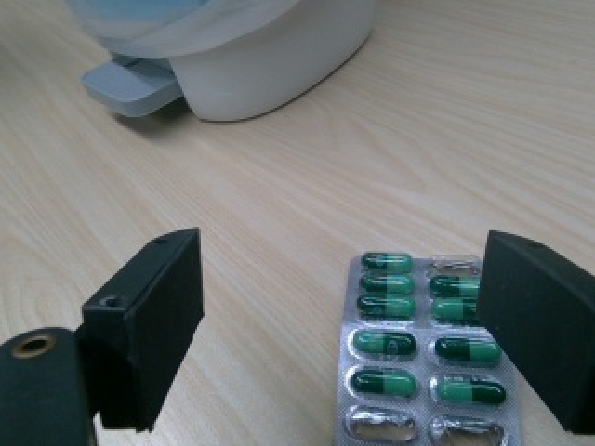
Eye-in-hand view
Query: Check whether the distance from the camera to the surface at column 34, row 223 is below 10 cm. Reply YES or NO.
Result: NO.
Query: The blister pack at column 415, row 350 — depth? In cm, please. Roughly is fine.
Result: 14
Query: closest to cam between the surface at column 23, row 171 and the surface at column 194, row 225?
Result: surface at column 194, row 225
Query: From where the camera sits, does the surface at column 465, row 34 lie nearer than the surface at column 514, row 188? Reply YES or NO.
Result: NO.
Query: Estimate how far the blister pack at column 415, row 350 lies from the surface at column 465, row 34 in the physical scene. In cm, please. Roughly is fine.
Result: 25
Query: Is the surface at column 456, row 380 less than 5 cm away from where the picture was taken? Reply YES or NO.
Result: NO.
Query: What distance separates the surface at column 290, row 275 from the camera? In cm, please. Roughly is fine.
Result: 18
